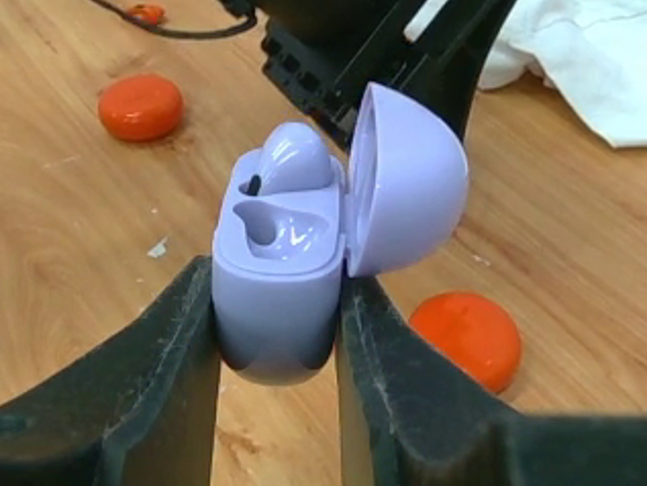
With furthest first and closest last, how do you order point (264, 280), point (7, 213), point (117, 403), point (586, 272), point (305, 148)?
1. point (7, 213)
2. point (586, 272)
3. point (305, 148)
4. point (264, 280)
5. point (117, 403)

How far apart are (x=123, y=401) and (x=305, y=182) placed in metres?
0.06

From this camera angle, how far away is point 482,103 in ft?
1.57

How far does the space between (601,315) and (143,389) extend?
0.32 metres

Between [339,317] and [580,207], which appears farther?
[580,207]

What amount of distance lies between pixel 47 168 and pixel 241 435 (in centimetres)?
20.4

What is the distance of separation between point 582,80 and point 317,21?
0.22 m

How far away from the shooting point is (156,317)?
0.11m

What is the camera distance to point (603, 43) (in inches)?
18.92

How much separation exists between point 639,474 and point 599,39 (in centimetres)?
49.3

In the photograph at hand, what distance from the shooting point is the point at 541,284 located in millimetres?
382

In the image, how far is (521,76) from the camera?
49.9 cm

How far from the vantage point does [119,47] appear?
1.724 ft

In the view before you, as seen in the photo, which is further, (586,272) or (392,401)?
(586,272)

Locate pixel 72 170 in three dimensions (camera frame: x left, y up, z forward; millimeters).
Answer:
(140, 41, 439)

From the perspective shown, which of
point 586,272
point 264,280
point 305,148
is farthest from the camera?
point 586,272

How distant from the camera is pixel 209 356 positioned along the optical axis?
0.393ft

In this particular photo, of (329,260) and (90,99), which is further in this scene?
(90,99)

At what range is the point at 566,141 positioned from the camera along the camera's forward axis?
1.490ft

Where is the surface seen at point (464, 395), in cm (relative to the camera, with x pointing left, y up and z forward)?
(-1.5, -1.6, 8.8)

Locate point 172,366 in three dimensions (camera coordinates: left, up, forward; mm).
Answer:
(18, -15, 95)

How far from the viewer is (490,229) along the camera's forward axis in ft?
1.33

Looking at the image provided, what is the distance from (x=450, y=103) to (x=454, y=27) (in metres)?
0.04
